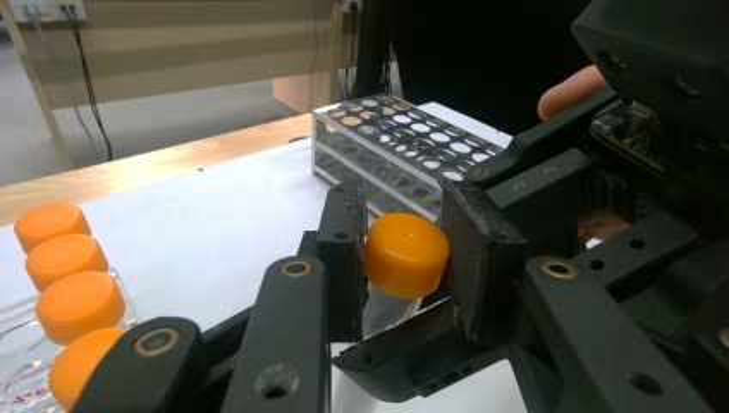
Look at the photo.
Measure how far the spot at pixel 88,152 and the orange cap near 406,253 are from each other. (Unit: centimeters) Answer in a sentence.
The orange cap near 406,253 lies at a distance from the spot at pixel 88,152 of about 184.8 centimetres.
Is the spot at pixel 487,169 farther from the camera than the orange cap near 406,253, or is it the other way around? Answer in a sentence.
Depth comparison of the spot at pixel 487,169 and the orange cap near 406,253: the farther is the spot at pixel 487,169.
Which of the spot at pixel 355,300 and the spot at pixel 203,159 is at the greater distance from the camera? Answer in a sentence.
Of the spot at pixel 355,300 and the spot at pixel 203,159, the camera is farther from the spot at pixel 203,159.
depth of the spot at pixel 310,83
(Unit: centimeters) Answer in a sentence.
In camera coordinates, the spot at pixel 310,83 has a depth of 181.5 centimetres.
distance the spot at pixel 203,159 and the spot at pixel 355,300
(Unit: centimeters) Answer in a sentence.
The vector from the spot at pixel 203,159 to the spot at pixel 355,300 has a length of 42.3 centimetres.
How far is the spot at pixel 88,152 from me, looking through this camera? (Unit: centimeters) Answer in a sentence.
The z-distance from the camera to the spot at pixel 88,152 is 152.3 centimetres.
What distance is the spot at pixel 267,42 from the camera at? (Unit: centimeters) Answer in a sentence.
The spot at pixel 267,42 appears at a camera distance of 153.3 centimetres.
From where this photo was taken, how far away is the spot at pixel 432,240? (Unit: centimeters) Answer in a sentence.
Looking through the camera, the spot at pixel 432,240 is about 9.7 centimetres away.
